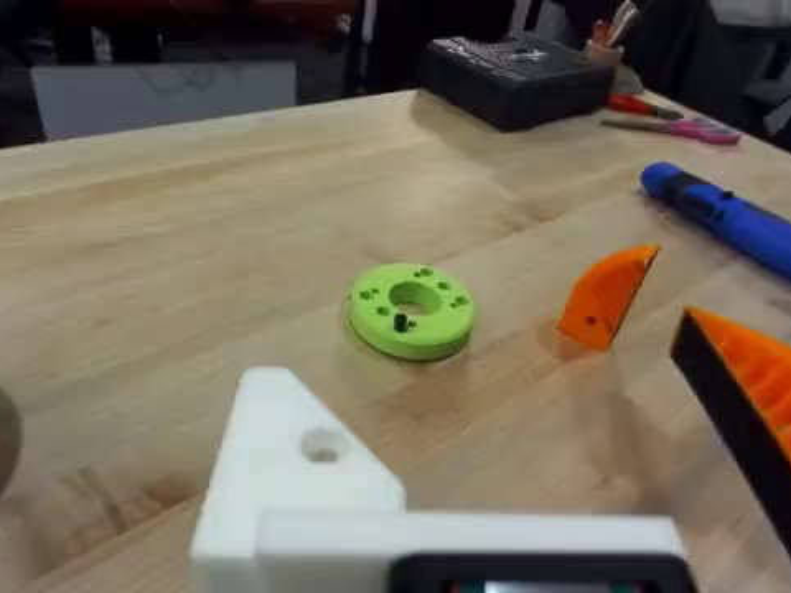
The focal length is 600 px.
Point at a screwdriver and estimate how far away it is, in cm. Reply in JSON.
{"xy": [781, 246], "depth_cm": 55.6}
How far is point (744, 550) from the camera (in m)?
0.330
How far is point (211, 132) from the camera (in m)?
0.621
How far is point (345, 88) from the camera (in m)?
2.945
